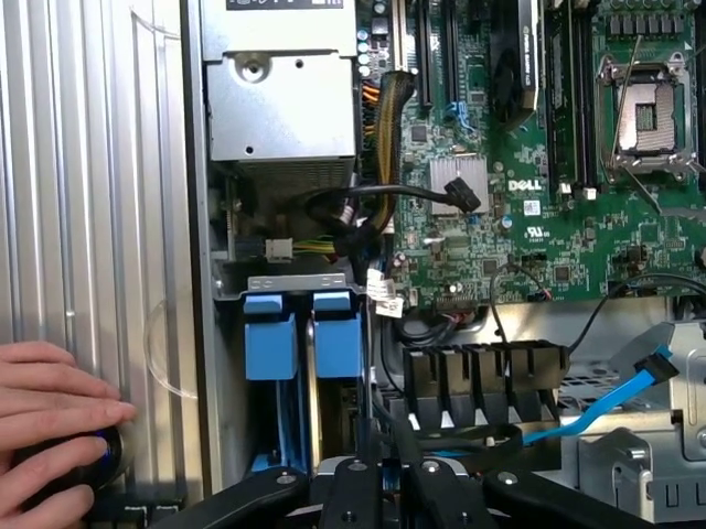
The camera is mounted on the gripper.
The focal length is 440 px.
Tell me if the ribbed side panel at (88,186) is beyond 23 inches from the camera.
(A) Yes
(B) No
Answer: (B)
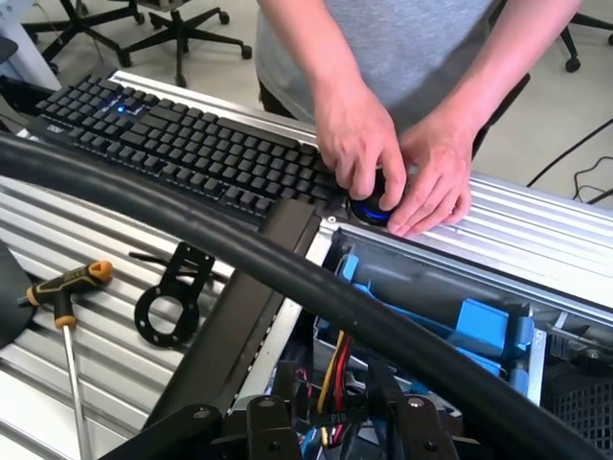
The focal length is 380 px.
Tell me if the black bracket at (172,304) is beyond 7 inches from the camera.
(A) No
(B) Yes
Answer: (B)
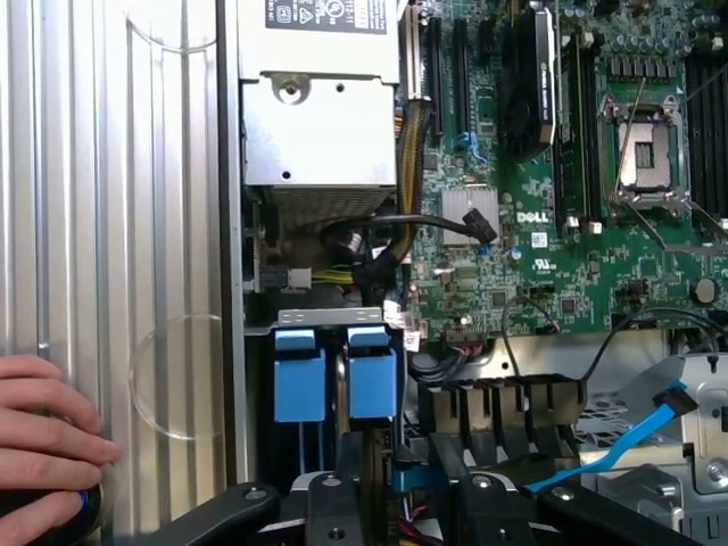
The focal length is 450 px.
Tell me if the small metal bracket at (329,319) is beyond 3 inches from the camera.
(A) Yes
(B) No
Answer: (A)
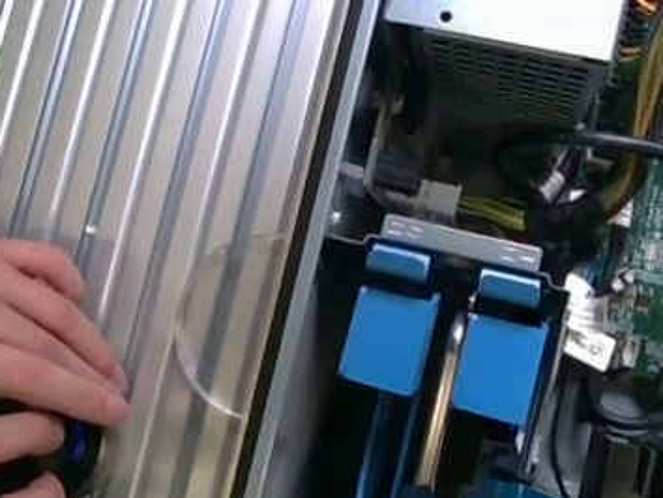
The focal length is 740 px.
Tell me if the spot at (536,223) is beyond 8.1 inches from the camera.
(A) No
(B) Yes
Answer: (B)
